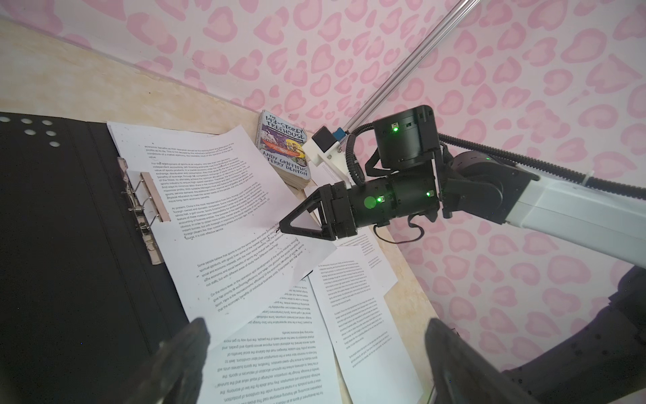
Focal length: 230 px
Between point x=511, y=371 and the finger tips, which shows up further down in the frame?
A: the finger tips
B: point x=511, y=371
B

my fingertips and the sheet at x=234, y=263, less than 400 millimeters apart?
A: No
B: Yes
B

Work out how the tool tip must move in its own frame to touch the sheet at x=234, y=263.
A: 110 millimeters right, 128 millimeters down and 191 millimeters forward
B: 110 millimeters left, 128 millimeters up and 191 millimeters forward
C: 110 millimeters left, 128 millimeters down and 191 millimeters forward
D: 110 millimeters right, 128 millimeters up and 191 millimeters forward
C

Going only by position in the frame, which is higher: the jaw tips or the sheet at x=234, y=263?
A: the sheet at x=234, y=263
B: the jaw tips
A

